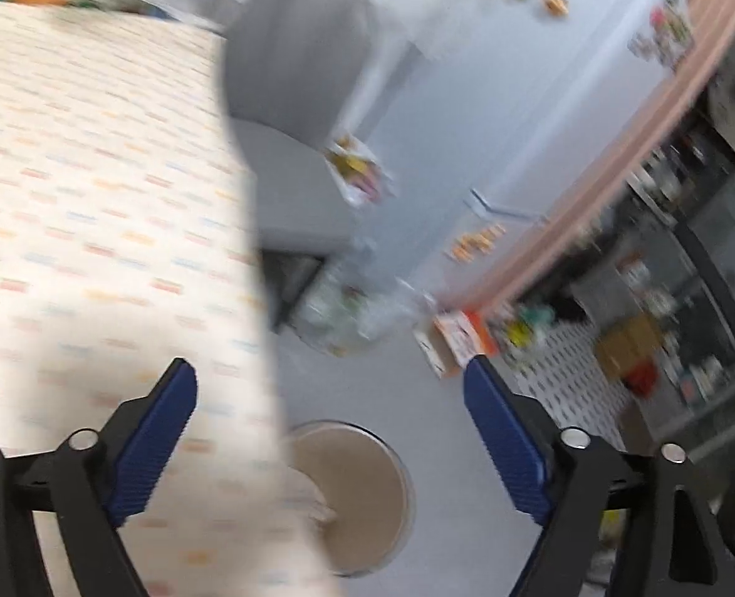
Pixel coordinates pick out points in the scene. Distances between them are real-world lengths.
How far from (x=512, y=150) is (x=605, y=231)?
937mm

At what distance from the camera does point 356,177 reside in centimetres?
116.4

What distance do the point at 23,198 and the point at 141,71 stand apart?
211 mm

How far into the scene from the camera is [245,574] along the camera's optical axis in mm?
129

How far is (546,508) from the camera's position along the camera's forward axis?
66 millimetres

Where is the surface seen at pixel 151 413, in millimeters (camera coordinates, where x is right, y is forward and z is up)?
(-51, 80, -29)

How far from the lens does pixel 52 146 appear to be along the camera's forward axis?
182 millimetres

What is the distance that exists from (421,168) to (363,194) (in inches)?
7.50

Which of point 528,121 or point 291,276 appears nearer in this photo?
point 528,121

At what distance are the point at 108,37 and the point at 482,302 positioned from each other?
1452 mm

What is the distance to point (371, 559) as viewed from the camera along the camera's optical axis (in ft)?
1.59

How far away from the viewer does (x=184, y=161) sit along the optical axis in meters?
0.25

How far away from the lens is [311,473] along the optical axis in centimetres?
69.9

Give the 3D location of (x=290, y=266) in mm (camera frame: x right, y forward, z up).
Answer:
(-230, 1138, 95)

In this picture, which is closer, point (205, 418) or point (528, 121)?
point (205, 418)

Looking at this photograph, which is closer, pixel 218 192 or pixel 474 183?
pixel 218 192

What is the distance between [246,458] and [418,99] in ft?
3.71

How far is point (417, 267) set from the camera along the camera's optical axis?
113.1 cm

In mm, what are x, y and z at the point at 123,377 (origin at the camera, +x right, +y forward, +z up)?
(-110, 149, -39)

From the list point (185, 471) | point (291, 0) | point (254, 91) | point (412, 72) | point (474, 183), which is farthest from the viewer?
point (412, 72)

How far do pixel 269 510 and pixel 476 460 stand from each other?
1.26m

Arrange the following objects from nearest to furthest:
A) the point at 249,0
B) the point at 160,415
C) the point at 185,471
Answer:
the point at 160,415, the point at 185,471, the point at 249,0

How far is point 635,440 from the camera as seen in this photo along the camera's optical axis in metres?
2.01
